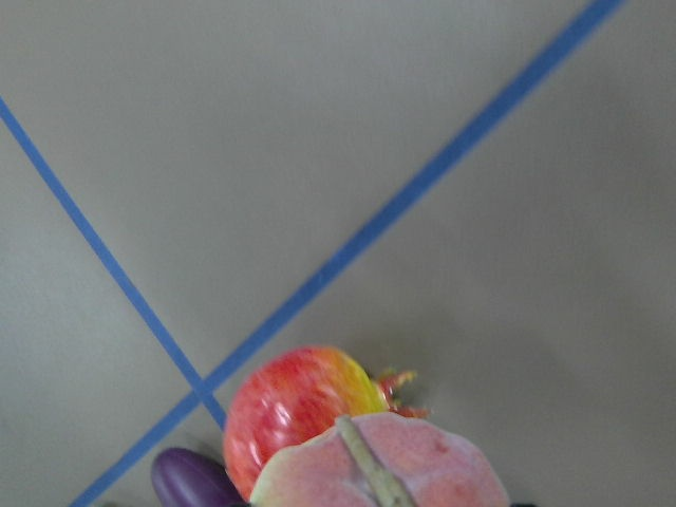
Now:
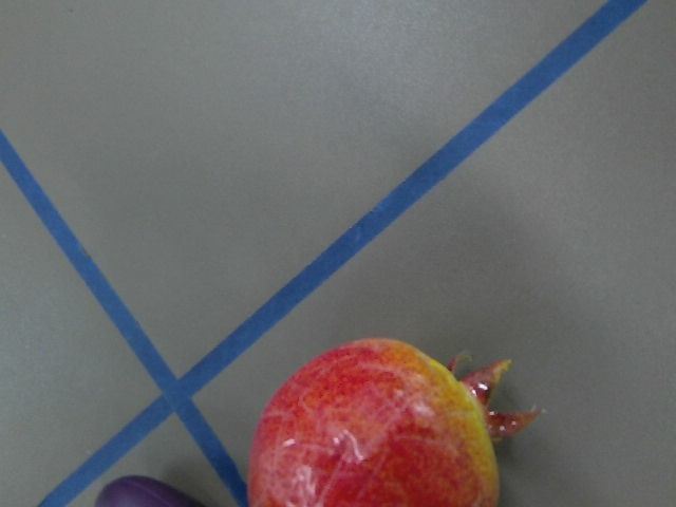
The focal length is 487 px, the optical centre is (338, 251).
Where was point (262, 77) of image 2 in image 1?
[226, 105]
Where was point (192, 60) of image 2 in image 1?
[172, 91]
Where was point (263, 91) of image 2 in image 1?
[227, 117]
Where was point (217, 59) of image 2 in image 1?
[190, 90]
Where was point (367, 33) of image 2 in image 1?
[305, 63]
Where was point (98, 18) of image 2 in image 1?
[98, 57]
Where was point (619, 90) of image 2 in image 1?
[511, 108]
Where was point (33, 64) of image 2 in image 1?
[55, 98]
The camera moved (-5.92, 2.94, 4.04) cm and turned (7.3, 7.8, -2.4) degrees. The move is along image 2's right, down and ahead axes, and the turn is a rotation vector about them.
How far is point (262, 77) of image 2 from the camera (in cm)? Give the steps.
In image 1: (226, 105)
Lens distortion: small
Corrected for the turn = (226, 105) rotated by (-7.3, -7.8, 2.4) degrees = (163, 160)
Parallax in x = 163 - 262 = -99 px
Pixels from centre = 163 - 338 = -175 px
Depth = (focal length * move right - pixels from centre * move ahead) / parallax = (487 * (-5.92) - (-175) * 4.04) / (-99) = (-2883.04 - (-707)) / (-99) = -2176.04 / (-99) = 22.0 cm
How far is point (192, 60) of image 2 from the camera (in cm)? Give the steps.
In image 1: (172, 91)
Lens distortion: small
Corrected for the turn = (172, 91) rotated by (-7.3, -7.8, 2.4) degrees = (107, 142)
Parallax in x = 107 - 192 = -85 px
Pixels from centre = 107 - 338 = -231 px
Depth = (focal length * move right - pixels from centre * move ahead) / parallax = (487 * (-5.92) - (-231) * 4.04) / (-85) = (-2883.04 - (-933.24)) / (-85) = -1949.8 / (-85) = 22.9 cm
